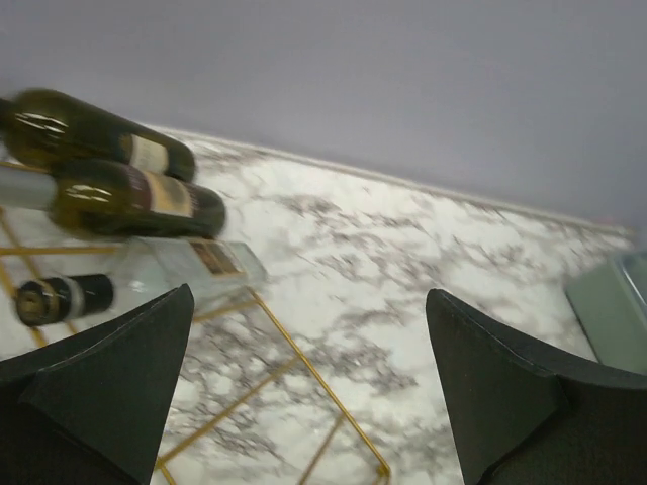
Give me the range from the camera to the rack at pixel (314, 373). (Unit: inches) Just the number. 19.4
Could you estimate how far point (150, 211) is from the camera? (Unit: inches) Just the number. 14.2
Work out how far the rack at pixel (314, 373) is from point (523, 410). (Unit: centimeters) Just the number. 43.5
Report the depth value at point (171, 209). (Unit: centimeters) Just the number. 38.8
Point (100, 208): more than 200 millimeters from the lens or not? yep
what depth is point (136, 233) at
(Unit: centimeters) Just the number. 36.6
